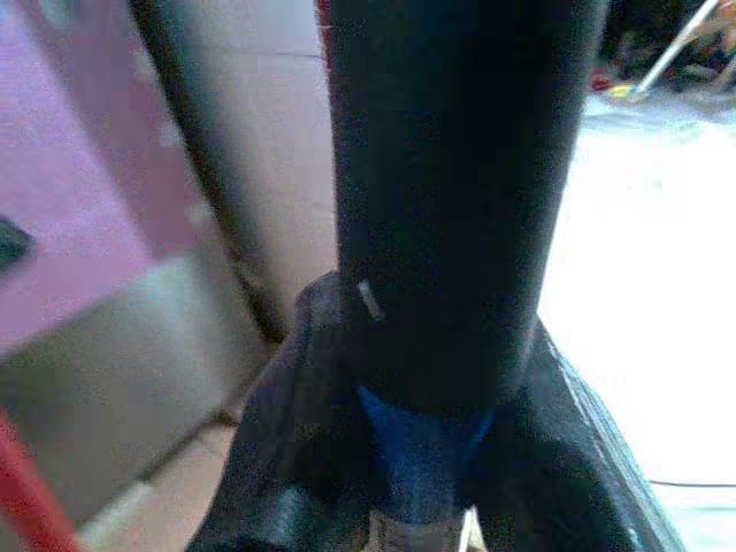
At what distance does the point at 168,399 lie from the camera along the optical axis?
87.0 centimetres

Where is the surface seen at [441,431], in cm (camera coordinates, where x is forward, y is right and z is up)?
(6.1, 1.0, -2.1)

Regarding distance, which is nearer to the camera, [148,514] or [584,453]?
[584,453]

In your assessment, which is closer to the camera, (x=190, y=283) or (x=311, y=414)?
(x=311, y=414)

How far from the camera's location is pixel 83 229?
0.670m

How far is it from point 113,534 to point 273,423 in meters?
1.052

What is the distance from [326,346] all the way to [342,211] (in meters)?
0.020

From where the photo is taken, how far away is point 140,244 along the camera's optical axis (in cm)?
74.6

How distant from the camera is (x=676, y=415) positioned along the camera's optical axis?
2.985 ft

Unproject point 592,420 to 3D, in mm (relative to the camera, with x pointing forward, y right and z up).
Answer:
(60, 29, -19)

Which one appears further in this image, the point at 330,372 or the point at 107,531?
the point at 107,531

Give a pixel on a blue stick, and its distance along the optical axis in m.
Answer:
(424, 445), 0.063 m

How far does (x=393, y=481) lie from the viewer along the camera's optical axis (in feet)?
0.224

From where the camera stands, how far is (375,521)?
0.249 feet

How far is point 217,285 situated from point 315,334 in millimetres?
860

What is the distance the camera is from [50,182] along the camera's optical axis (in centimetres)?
62.2

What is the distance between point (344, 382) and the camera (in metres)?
0.063

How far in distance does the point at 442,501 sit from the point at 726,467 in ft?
3.386
